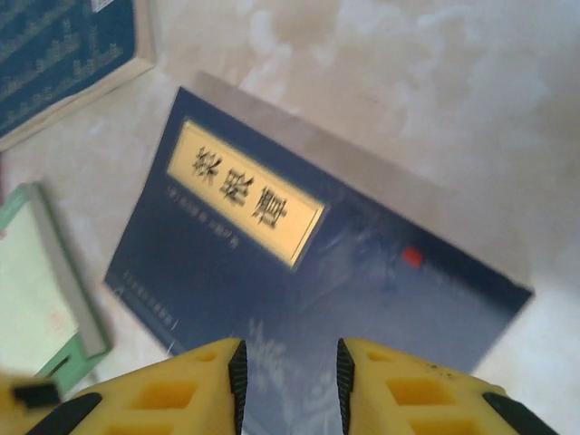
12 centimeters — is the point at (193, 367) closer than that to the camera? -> yes
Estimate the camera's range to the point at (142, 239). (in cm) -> approximately 21 centimeters
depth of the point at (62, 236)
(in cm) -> approximately 26 centimeters
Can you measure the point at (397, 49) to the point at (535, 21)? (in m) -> approximately 0.05 meters
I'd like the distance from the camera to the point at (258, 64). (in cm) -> approximately 19 centimeters
